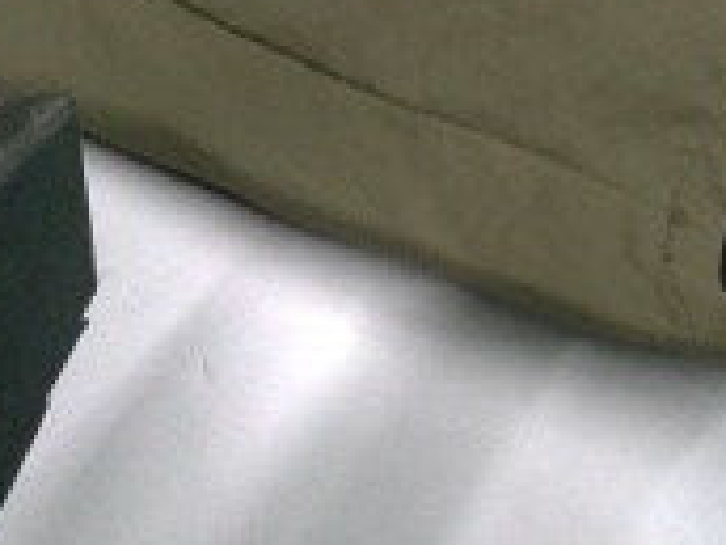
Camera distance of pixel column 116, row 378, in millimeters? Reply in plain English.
Along the camera's viewing axis, pixel column 116, row 378 is 122 millimeters out.
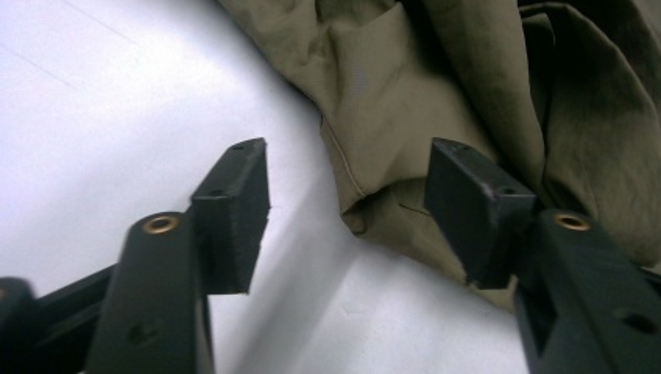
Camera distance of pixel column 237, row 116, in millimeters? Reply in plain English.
Along the camera's viewing axis, pixel column 237, row 116 is 144 millimeters out.
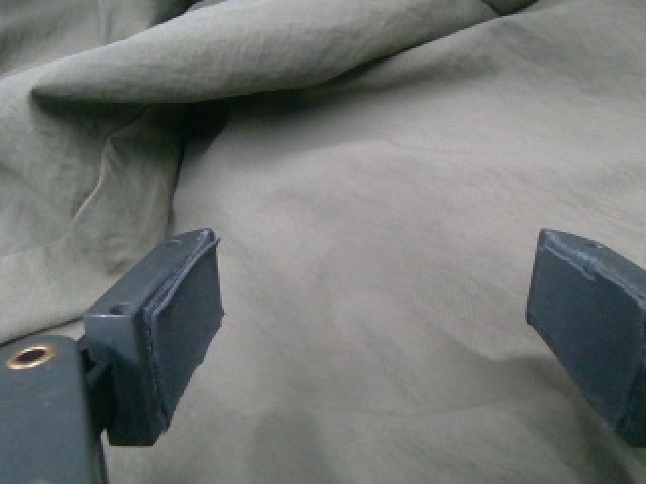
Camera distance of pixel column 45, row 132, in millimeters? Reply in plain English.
Along the camera's viewing axis, pixel column 45, row 132 is 181 millimeters out.
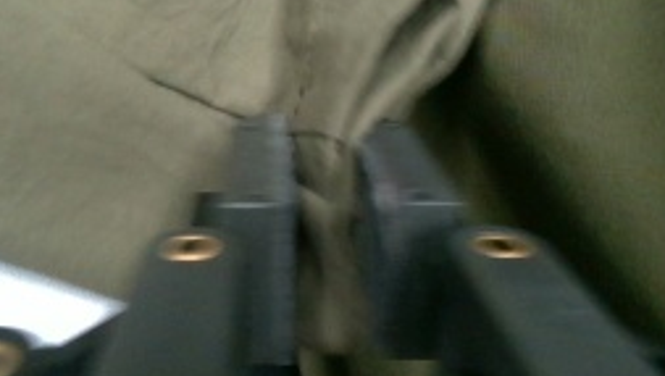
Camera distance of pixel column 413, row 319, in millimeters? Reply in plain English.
Along the camera's viewing axis, pixel column 413, row 319 is 84 millimeters out.
